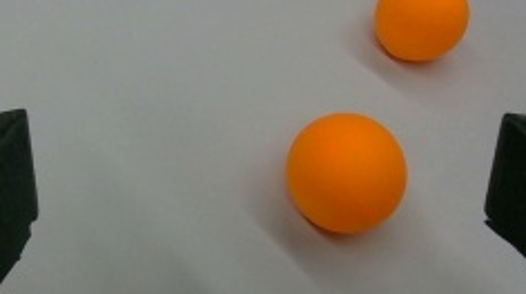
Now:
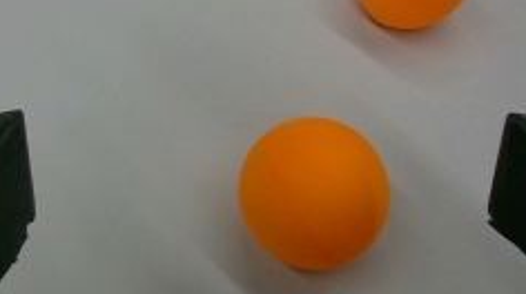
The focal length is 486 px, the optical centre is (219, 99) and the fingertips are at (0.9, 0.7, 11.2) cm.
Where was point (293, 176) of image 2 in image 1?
[335, 153]
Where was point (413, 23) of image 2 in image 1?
[421, 56]
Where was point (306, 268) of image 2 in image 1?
[339, 231]
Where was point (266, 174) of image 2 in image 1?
[311, 152]
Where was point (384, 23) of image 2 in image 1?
[396, 55]
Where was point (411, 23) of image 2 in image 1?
[419, 55]
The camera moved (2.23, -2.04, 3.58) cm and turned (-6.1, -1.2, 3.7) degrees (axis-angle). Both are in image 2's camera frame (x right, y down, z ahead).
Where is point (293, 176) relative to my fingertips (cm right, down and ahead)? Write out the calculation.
Same point in image 1: (335, 153)
Lens distortion: small
Without the rotation = (335, 153) rotated by (6.1, 1.2, -3.7) degrees = (347, 93)
Shift in y = 93 - 176 = -83 px
Pixels from centre = 93 - 99 = -6 px
Depth = (focal length * move down - pixels from centre * move ahead) / shift = (486 * (-2.04) - (-6) * 3.58) / (-83) = (-991.44 - (-21.48)) / (-83) = -969.96 / (-83) = 11.7 cm
Right of the camera = (x - centre x) * depth / focal length = (293 - 219) * 11.7 / 486 = 1.8 cm
Down from the camera = (y - centre y) * depth / focal length = (176 - 99) * 11.7 / 486 = 1.9 cm
From the fingertips = (right, down, depth) - fingertips = (1.8, 1.9, 11.7) - (0.9, 0.7, 11.2) = (0.9, 1.2, 0.5) cm
Would the fingertips close on that exact spot? maybe
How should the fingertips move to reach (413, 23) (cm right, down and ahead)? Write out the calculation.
Same point in image 1: (421, 56)
Lens distortion: small
Without the rotation = (421, 56) rotated by (6.1, 1.2, -3.7) degrees = (432, -11)
Shift in y = -11 - 23 = -34 px
Pixels from centre = -11 - 99 = -110 px
Depth = (focal length * move down - pixels from centre * move ahead) / shift = (486 * (-2.04) - (-110) * 3.58) / (-34) = (-991.44 - (-393.8)) / (-34) = -597.64 / (-34) = 17.6 cm
Right of the camera = (x - centre x) * depth / focal length = (413 - 219) * 17.6 / 486 = 7.0 cm
Down from the camera = (y - centre y) * depth / focal length = (23 - 99) * 17.6 / 486 = -2.8 cm
From the fingertips = (right, down, depth) - fingertips = (7.0, -2.8, 17.6) - (0.9, 0.7, 11.2) = (6.1, -3.5, 6.4) cm
Would the fingertips close on that exact spot? no
